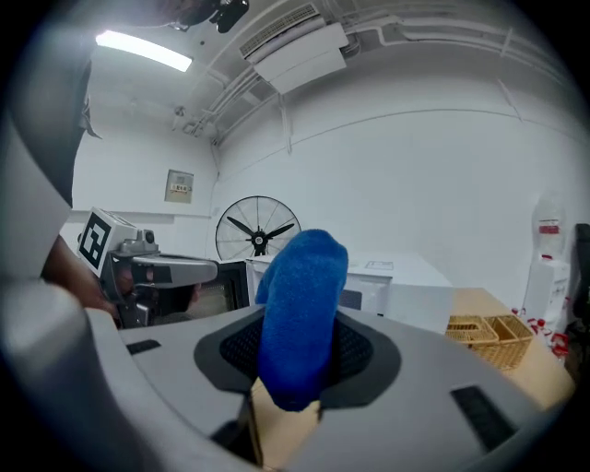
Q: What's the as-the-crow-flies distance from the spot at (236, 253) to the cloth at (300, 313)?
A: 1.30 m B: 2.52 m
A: A
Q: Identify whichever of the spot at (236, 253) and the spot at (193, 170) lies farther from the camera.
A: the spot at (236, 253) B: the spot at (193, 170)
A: B
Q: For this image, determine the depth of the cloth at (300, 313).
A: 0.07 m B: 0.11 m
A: A
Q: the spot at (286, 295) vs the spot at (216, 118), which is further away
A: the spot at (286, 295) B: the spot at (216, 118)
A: B
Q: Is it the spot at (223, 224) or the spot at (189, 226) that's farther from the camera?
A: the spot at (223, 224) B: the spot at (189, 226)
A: B
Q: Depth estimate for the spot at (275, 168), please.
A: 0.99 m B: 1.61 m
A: B
